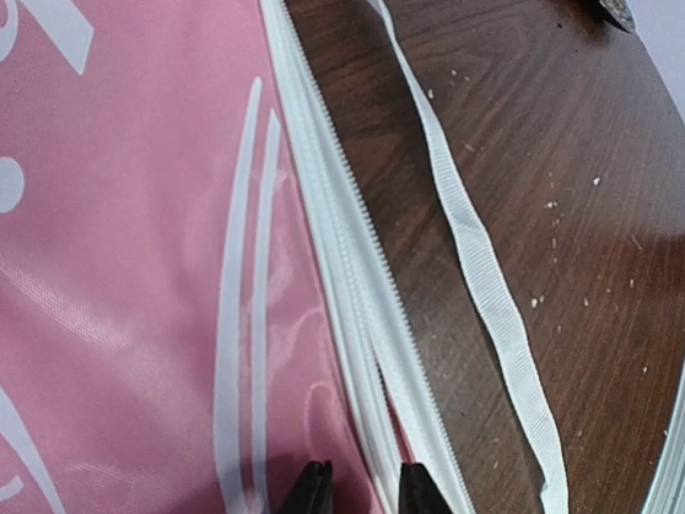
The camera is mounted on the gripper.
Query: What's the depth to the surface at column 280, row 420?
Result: 93 mm from the camera.
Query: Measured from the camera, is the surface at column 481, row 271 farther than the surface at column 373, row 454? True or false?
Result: true
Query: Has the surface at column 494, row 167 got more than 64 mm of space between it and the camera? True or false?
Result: true
